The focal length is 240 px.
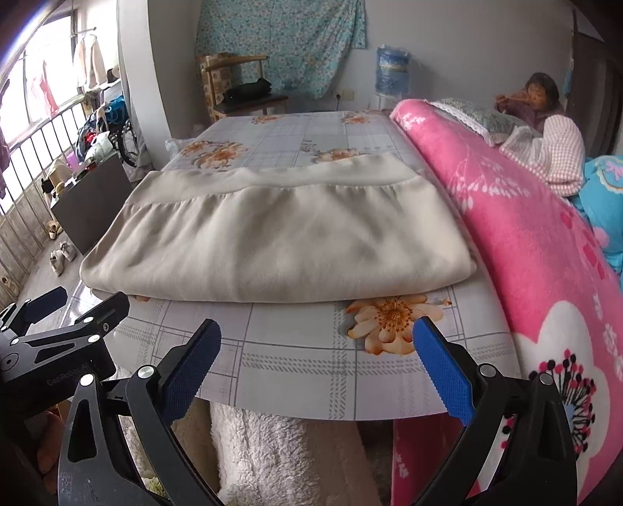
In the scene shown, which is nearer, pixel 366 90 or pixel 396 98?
pixel 396 98

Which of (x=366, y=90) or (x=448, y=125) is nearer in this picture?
(x=448, y=125)

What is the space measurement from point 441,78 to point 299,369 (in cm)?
217.7

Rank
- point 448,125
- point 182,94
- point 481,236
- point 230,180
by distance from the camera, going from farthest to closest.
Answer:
point 182,94 > point 448,125 > point 230,180 > point 481,236

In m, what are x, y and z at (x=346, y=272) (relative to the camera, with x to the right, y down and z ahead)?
(0.024, 0.015, 0.202)

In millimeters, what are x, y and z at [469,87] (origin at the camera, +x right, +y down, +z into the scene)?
(1287, -1425, 1337)

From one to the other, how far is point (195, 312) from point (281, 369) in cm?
10.7

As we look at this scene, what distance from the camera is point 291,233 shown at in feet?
0.781

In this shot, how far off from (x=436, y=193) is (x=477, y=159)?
0.688 feet

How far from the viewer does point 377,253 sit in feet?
0.723

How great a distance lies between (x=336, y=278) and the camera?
0.201 metres

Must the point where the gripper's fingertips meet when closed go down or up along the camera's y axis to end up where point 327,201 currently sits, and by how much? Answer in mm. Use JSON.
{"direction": "up", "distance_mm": 97}

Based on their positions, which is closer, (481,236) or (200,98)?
(481,236)

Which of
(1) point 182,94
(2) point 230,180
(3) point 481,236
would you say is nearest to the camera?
(3) point 481,236

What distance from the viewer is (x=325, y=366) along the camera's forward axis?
6.98 inches

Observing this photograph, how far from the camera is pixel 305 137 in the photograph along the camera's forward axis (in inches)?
19.79

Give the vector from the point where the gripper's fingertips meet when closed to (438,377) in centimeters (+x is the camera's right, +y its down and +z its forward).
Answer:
(4.5, 1.1, -5.4)

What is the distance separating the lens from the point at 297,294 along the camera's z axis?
0.666 ft

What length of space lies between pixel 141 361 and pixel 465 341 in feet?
1.008

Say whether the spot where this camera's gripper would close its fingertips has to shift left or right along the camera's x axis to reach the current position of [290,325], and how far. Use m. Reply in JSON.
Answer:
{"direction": "left", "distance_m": 0.026}

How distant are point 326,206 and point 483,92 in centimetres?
224.4

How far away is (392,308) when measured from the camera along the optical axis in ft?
0.679

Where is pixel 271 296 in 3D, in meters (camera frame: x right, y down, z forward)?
(-0.040, 0.036, 0.202)

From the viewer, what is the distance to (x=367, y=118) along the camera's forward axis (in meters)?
0.587

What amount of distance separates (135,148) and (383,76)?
205.2 centimetres

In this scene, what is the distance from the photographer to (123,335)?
0.622 ft

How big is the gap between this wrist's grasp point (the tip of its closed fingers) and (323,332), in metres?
0.076
